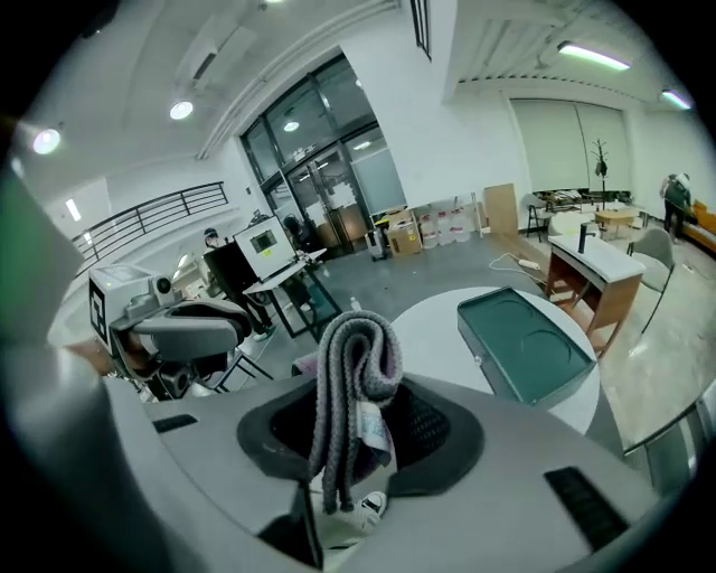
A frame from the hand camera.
Operator: depth from camera for point (488, 228)
Robot: Roughly 259cm
Operator: Using depth, how far is point (255, 189) from the folded cloth at (355, 381)?
Robot: Roughly 541cm
Operator: Point (488, 228) is how far from point (442, 226)?
Robot: Roughly 102cm
